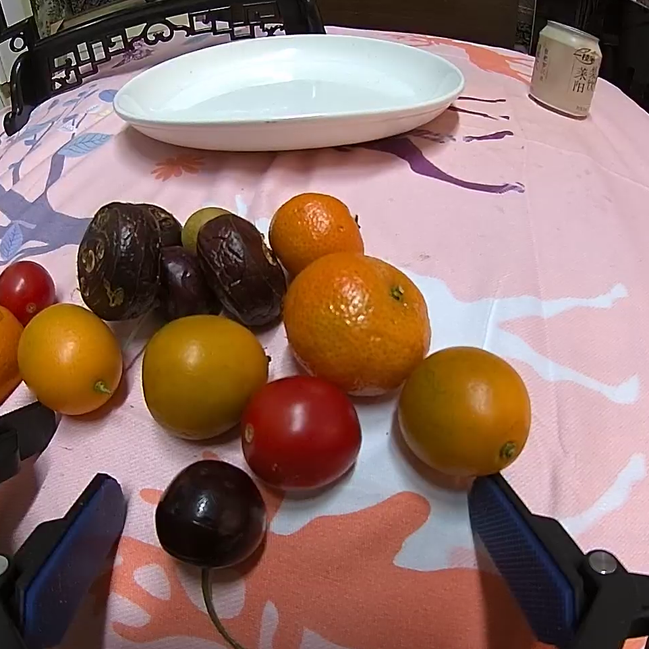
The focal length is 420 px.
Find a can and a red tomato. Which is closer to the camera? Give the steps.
Can: at (569, 70), depth: about 24.7 cm
Red tomato: at (302, 431), depth: about 9.8 cm
Depths: 9.8 < 24.7
Closer to the camera: red tomato
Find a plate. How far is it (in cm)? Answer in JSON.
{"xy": [289, 87], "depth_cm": 28.7}
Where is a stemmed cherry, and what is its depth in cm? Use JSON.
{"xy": [211, 515], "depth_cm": 8.6}
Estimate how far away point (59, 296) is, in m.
0.167
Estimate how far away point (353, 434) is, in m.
0.103
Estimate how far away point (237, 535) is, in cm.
8.7
